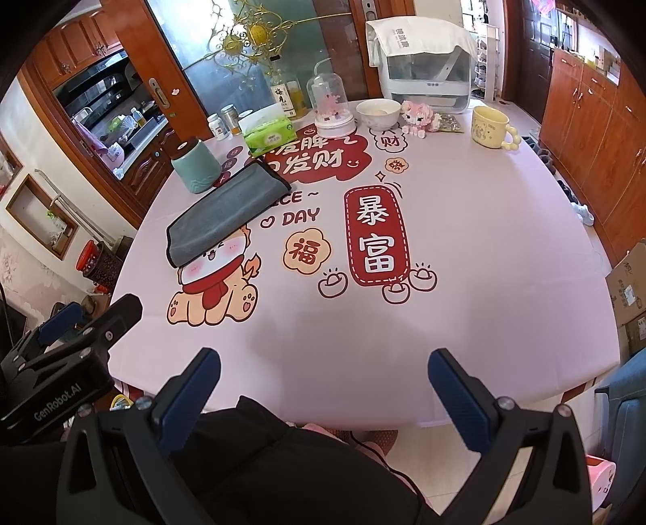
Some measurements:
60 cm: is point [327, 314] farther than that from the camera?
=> no
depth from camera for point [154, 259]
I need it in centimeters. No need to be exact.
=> 51 cm
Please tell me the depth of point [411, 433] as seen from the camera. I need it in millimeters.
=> 817 mm
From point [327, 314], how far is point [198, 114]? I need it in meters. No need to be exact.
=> 0.91 m
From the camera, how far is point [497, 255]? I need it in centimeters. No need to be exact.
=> 32 cm
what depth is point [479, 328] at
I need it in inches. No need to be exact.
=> 11 in
